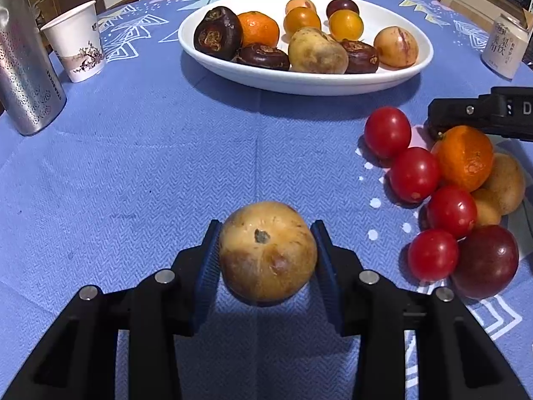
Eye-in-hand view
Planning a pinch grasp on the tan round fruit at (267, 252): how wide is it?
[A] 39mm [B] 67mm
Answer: [A]
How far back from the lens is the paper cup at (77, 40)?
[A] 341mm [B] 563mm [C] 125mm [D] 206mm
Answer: [D]
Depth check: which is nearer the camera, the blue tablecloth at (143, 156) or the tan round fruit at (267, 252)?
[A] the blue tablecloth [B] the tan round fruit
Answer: [B]
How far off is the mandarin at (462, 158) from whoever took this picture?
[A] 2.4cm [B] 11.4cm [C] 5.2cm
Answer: [B]
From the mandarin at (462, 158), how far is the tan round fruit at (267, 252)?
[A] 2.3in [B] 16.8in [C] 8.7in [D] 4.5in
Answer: [D]
